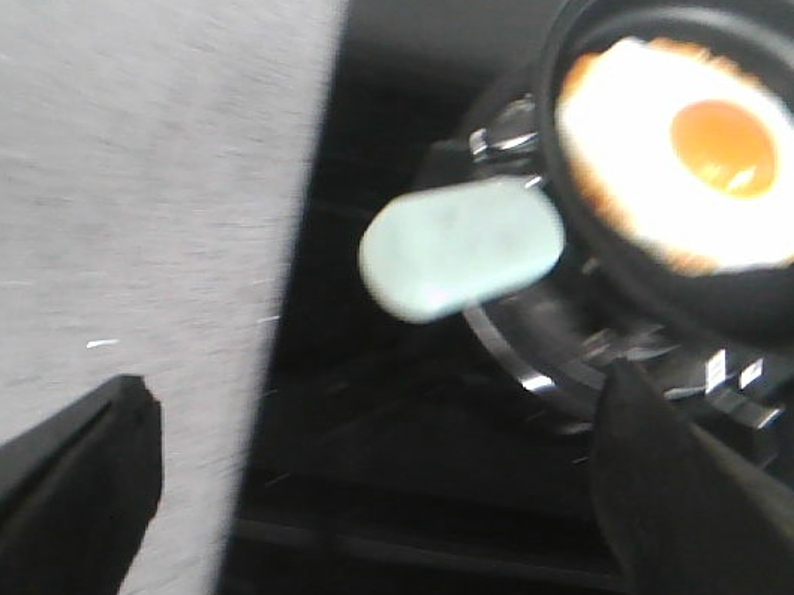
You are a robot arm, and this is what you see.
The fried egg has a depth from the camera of eleven inches.
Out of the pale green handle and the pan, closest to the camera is the pale green handle.
